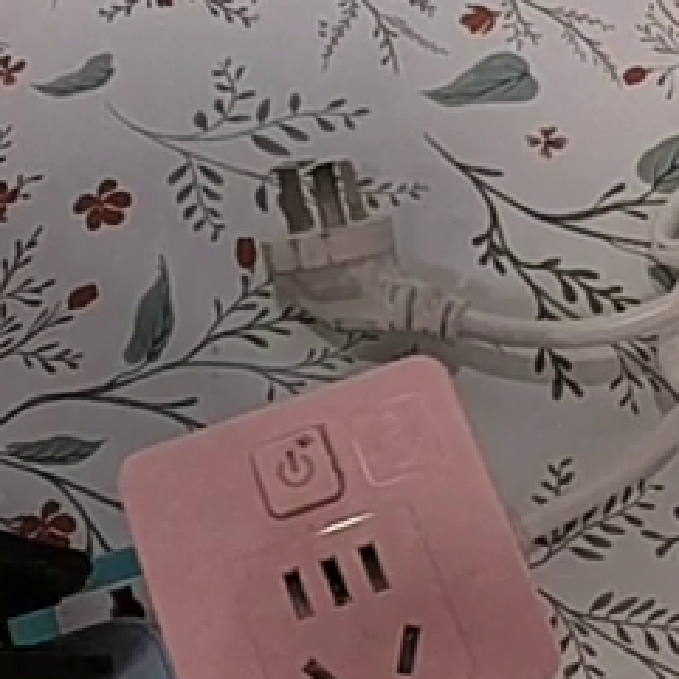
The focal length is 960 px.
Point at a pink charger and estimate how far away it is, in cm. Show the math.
Position in the image: (325, 539)
Edge pixels: (165, 633), (508, 513)
Apparent size = √((508 − 165)² + (633 − 513)²) = 363 px
Actual size ≈ 5.8 cm
Depth = focal length × actual size ÷ apparent size = 960 × 5.8 ÷ 363 = 15.3 cm
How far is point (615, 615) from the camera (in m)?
0.230
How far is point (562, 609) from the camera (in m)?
0.230
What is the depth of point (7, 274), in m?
0.267
